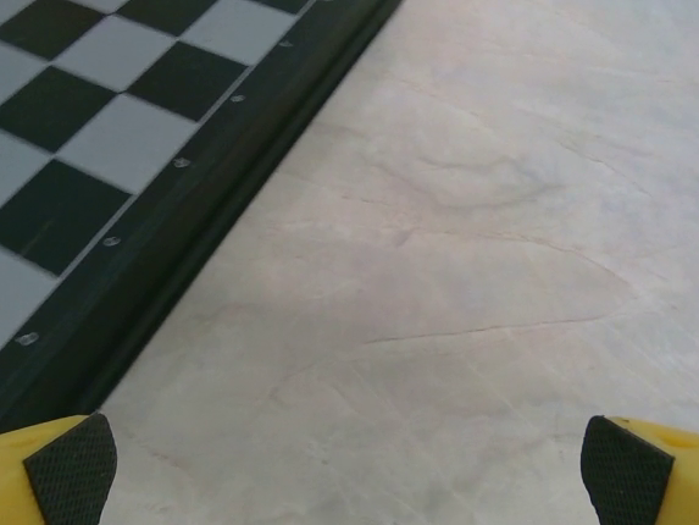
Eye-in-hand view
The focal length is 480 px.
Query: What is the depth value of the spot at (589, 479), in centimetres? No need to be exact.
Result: I'd say 9 centimetres.
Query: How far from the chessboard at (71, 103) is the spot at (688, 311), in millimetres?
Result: The distance is about 273 millimetres.
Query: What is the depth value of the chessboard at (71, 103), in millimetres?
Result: Its depth is about 196 millimetres.
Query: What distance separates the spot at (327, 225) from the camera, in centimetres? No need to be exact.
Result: Its depth is about 22 centimetres.
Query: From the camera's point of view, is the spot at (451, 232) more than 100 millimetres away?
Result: yep
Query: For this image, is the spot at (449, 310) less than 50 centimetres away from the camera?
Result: yep
